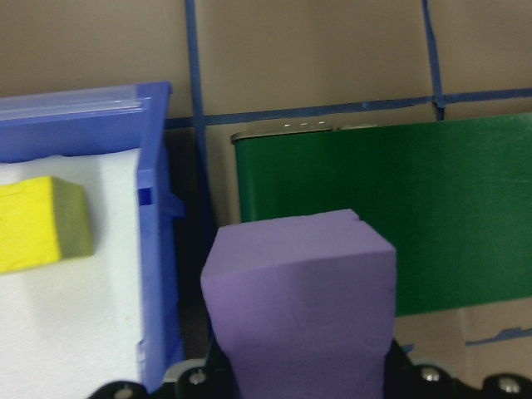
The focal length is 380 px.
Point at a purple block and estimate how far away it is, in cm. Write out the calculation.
Pixel: (303, 307)
Edges: (205, 304), (395, 304)
Span in the image = 395 - 205 = 190 px
Physical span ≈ 6.0 cm
Distance from the camera = focal length · physical span / span in the image = 380 · 6.0 / 190 = 12.0 cm
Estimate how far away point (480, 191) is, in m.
0.316
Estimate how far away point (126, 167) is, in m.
0.332
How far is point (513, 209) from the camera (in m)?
0.317
